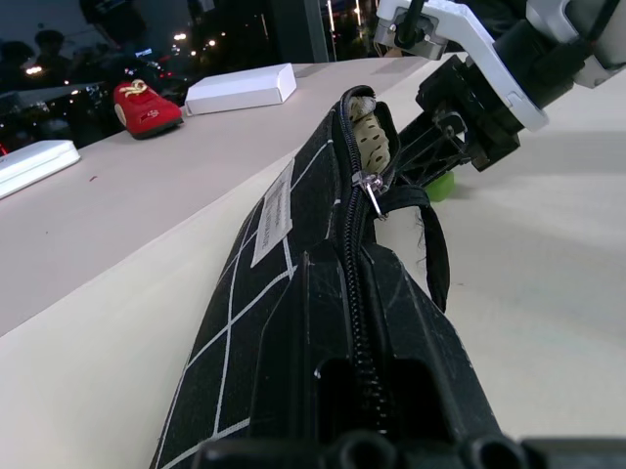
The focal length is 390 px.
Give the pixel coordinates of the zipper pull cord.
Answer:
(429, 244)

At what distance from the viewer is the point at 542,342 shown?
17.1 cm

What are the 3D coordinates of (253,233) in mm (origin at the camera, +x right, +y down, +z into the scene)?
(-33, 0, 207)

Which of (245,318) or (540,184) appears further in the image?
(540,184)

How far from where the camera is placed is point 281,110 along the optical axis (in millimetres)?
602

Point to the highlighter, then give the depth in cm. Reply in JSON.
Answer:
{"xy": [439, 186], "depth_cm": 27.1}

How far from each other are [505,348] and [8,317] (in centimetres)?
32.6

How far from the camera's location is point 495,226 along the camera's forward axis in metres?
0.242

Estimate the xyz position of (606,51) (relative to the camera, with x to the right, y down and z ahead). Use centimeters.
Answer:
(14.8, -9.3, 19.6)

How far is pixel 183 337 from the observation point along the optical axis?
22.0cm

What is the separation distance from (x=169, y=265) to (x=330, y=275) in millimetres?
242

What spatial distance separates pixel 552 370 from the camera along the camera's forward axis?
0.522 ft

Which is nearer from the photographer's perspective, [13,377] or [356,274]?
[356,274]

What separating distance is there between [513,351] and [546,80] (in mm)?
143

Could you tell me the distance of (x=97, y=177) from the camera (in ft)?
1.687

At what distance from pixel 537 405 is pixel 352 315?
0.126 metres

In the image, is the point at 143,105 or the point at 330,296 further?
the point at 143,105

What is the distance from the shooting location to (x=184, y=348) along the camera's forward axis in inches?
8.36

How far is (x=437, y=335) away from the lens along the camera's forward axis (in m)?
0.065
